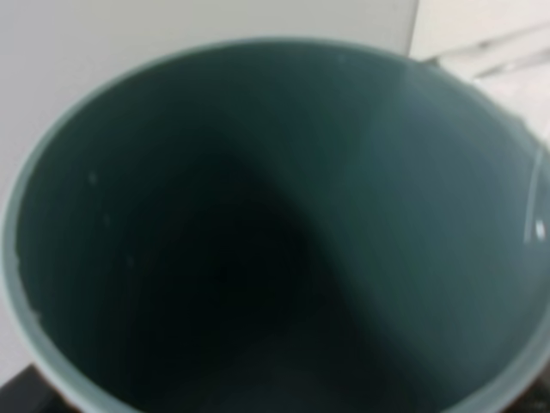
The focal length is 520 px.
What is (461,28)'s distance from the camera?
294 mm

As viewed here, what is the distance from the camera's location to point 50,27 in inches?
12.14

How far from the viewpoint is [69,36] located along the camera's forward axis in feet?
1.017
